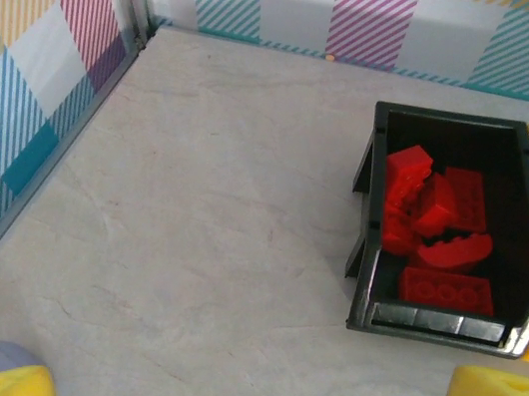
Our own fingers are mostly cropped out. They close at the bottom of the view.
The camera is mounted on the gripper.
the black bin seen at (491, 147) offset from fingertips = Right by 20.4 cm / up by 0.0 cm / forward by 25.8 cm.
fingertips to the red lego seen at (440, 289) along approach axis = 18.3 cm.
required lateral move for the red lego seen at (440, 289) = Right.
